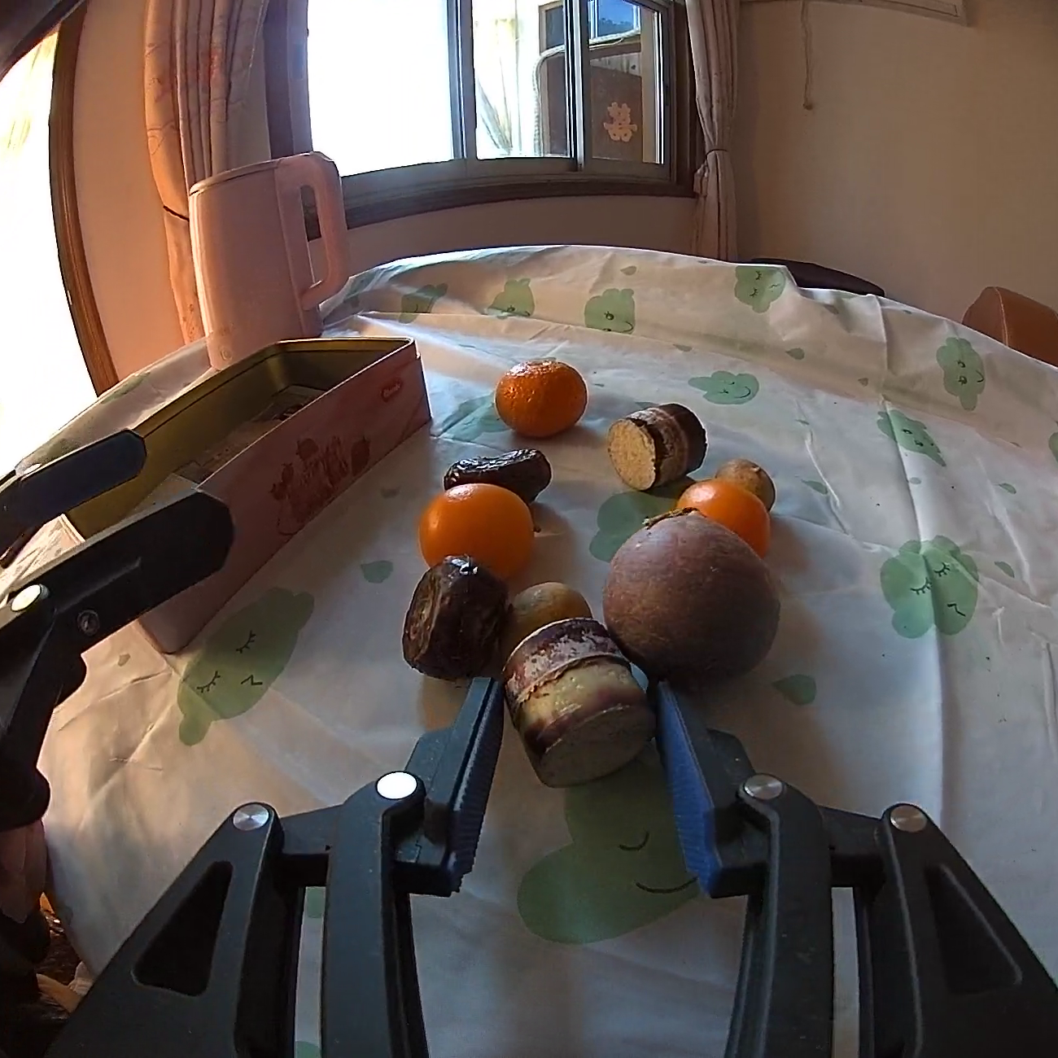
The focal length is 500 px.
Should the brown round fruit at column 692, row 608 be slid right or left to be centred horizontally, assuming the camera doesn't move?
left
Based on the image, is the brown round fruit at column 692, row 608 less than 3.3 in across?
yes
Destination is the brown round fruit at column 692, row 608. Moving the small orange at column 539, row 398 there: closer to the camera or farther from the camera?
closer
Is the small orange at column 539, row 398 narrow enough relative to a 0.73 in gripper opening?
no
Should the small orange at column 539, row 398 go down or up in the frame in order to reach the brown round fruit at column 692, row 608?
down
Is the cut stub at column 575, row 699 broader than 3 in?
no
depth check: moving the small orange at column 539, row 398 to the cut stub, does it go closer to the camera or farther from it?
closer
